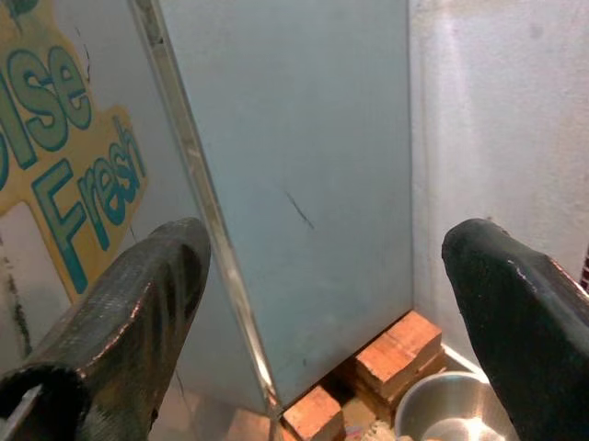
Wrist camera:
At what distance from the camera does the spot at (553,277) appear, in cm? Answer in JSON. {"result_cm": 6.8}
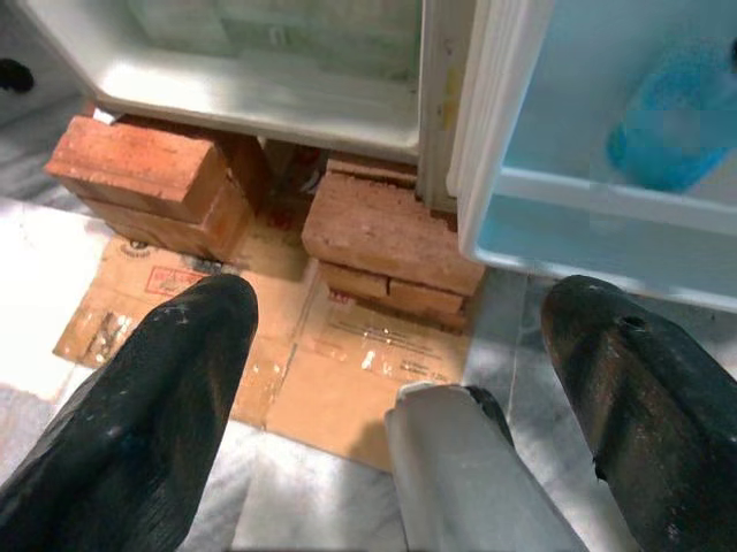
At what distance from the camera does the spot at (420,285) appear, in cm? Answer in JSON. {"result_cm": 57.1}
